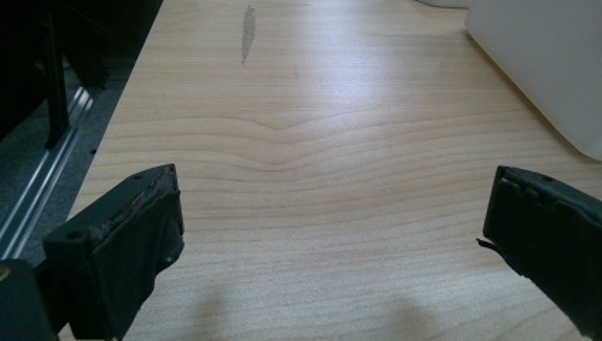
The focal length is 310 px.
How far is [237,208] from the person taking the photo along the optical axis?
12.7cm

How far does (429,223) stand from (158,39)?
0.208 metres

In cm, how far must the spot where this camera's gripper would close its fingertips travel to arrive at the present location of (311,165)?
3.4

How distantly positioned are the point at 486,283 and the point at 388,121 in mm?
91

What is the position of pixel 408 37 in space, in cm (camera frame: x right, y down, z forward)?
(8.4, -10.2, 23.6)

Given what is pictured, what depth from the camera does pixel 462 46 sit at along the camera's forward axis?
0.759ft

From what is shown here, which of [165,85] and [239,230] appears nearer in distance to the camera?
[239,230]

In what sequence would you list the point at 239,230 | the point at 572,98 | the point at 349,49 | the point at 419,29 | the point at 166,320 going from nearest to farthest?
the point at 166,320 < the point at 239,230 < the point at 572,98 < the point at 349,49 < the point at 419,29

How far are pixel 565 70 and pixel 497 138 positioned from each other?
0.047 metres

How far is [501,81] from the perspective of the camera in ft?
0.666

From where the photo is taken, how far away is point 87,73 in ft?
3.713

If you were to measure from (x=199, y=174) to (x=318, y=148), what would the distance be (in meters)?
0.058

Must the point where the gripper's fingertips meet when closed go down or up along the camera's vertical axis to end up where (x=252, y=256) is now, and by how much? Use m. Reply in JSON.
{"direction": "down", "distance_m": 0.026}

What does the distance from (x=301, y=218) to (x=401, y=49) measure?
0.162 meters

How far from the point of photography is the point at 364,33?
23.6cm

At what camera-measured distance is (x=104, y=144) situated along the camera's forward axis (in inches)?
5.76

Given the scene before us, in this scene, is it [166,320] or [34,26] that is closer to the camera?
[166,320]

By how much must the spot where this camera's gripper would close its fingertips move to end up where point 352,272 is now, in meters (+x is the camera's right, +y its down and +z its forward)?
(0.009, 0.031, 0.000)

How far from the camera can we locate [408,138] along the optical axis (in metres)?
0.161

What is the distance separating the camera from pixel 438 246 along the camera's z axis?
121 mm

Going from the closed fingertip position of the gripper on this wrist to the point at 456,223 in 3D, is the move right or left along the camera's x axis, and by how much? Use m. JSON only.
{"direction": "right", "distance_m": 0.055}

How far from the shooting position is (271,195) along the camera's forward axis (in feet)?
0.435

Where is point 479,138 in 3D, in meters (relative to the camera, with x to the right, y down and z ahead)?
(0.097, -0.017, 0.165)

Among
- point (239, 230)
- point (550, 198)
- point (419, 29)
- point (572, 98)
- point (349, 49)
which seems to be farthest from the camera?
point (419, 29)

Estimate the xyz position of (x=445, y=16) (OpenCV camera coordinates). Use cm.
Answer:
(12.7, -13.4, 26.6)

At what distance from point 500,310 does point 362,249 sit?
51mm

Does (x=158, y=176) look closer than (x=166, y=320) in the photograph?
Yes
